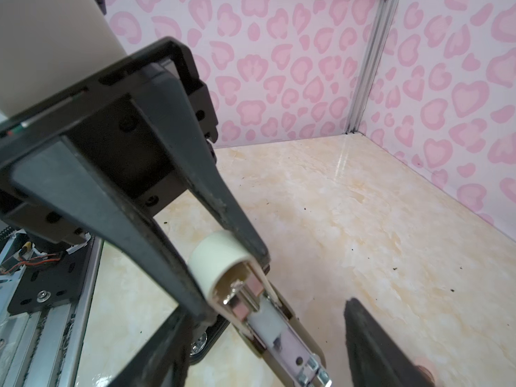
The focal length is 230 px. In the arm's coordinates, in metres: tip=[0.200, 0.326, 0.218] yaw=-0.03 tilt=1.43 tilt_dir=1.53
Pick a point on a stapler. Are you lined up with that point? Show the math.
Stapler: pixel (261, 316)
Going straight down, the gripper lands at: (260, 355)
Gap right in the image ≈ 0.000 m
Gap up in the image ≈ 0.012 m
Image right, in the arm's axes = (cos(yaw), sin(yaw)) = (cos(-0.03), sin(-0.03)) = (1.000, -0.030)
Image up, in the arm's axes = (-sin(yaw), cos(yaw)) = (0.030, 1.000)
Move = gap right · image right + gap up · image up = 0.000 · (1.000, -0.030) + 0.012 · (0.030, 1.000) = (0.000, 0.012) m
Target = tip + move = (0.200, 0.326) + (0.000, 0.012) = (0.200, 0.338) m
Distance to move = √(0.000² + 0.012²) = 0.012 m
Lined up (within 0.02 m)? 0.012 < 0.02, so yes
